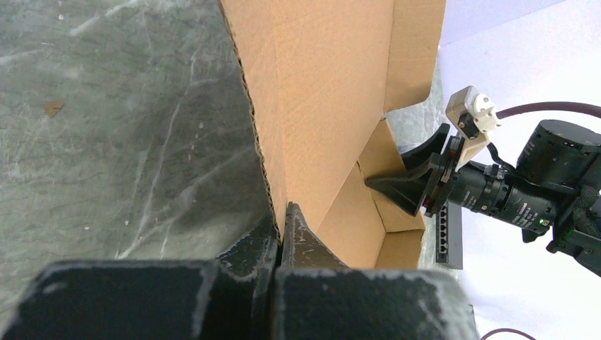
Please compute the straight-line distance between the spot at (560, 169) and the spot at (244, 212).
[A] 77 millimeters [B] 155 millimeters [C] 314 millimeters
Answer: C
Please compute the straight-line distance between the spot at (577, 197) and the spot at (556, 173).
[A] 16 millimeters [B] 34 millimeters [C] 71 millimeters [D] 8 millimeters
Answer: B
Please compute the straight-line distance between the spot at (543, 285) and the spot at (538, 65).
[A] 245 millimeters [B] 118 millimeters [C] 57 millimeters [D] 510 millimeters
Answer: D
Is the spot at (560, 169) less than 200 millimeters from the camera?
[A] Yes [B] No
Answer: B
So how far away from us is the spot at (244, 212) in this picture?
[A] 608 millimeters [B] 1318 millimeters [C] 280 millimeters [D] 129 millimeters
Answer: C
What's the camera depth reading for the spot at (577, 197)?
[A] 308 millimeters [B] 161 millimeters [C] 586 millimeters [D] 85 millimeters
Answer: A
